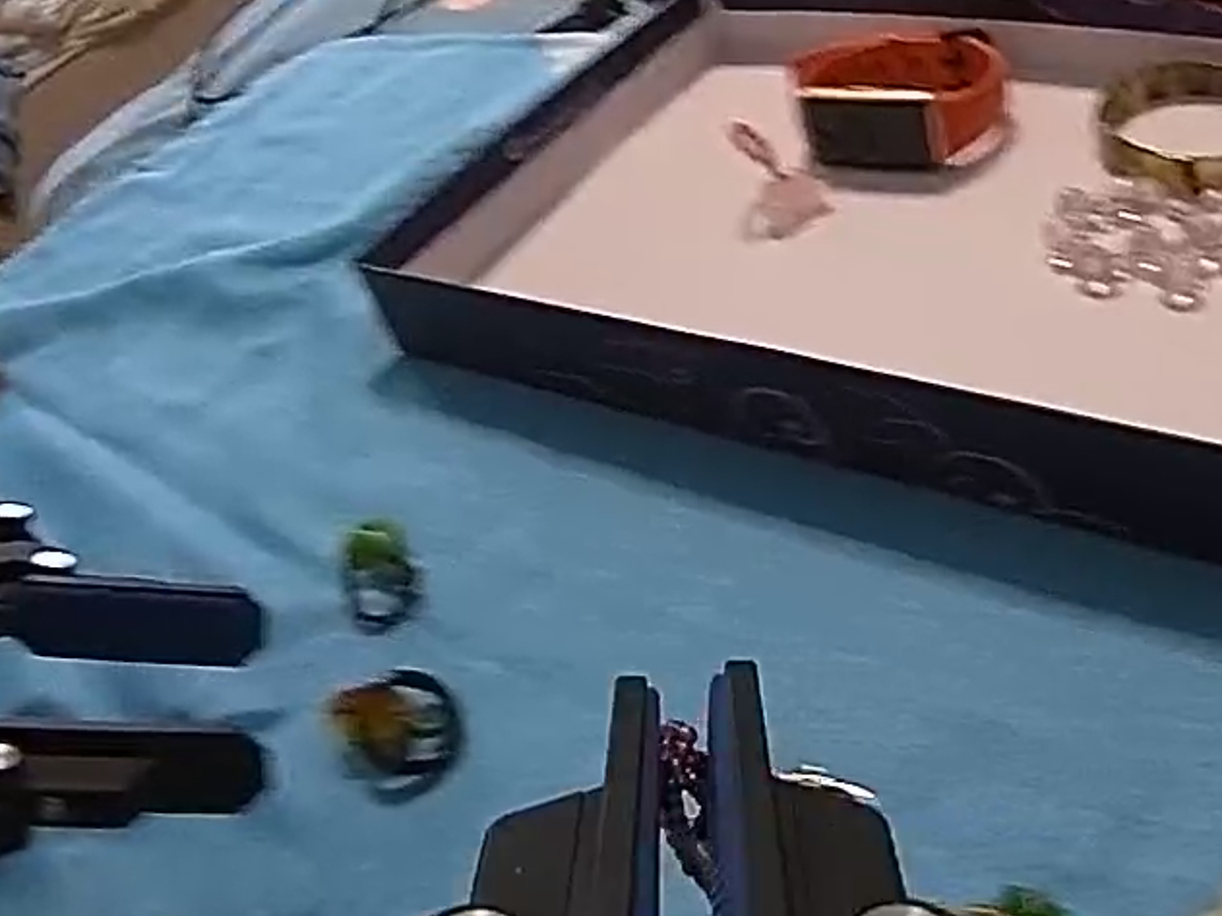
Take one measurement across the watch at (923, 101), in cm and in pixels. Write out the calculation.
Actual span ~ 6.1 cm
Edge pixels: (798, 108), (1005, 97)
Span in pixels = sqrt((1005 - 798)**2 + (108 - 97)**2) = 207 px
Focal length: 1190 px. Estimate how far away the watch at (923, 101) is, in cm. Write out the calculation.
Distance from the camera = focal length * actual span / span in pixels = 1190 * 6.1 / 207 = 35.1 cm
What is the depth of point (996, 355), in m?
0.269
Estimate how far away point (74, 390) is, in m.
0.388
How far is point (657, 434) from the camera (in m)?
0.282
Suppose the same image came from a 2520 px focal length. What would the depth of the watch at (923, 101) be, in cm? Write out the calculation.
Distance from the camera = focal length * actual span / span in pixels = 2520 * 6.1 / 207 = 74.3 cm
